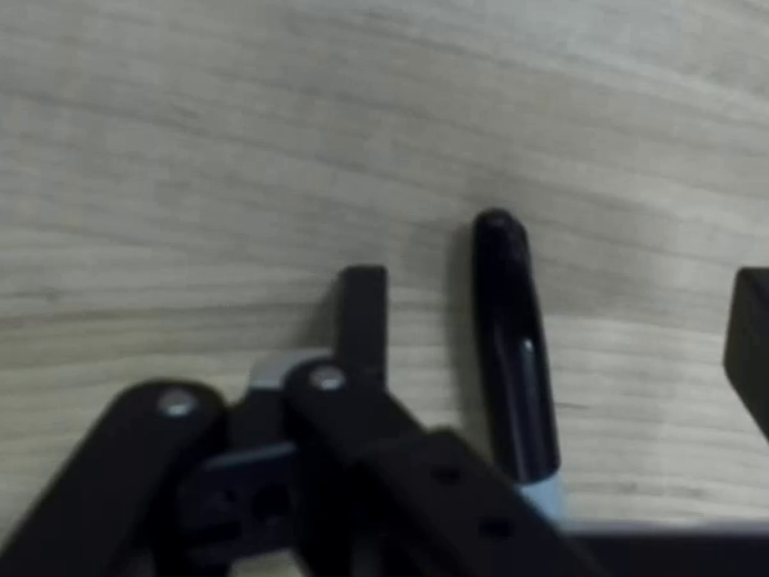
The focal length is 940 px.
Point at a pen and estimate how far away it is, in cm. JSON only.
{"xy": [513, 351], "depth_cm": 16.3}
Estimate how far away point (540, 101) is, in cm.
16.6
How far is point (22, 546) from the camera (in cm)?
9.0
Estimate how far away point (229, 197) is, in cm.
15.4
